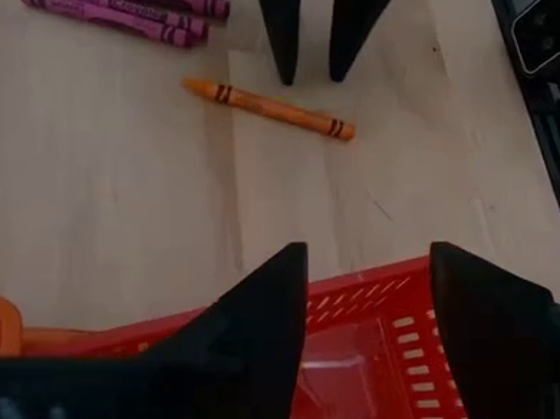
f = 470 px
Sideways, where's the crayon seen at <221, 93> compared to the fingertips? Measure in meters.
Something like 0.068 metres left.
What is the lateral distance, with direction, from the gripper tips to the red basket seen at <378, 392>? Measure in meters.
Roughly 0.009 metres right.
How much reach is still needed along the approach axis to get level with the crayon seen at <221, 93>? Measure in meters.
The crayon seen at <221, 93>: 0.143 metres.
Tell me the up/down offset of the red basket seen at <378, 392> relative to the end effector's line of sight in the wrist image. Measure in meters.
Moving 0.104 metres down aligns it.
